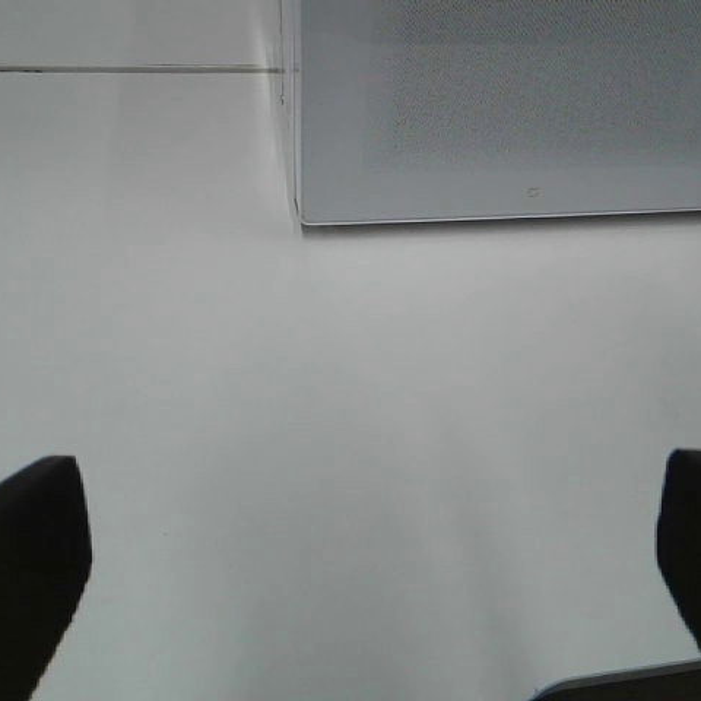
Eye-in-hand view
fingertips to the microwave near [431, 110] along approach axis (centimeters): 38
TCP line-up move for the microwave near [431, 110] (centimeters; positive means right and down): [+4, -3]
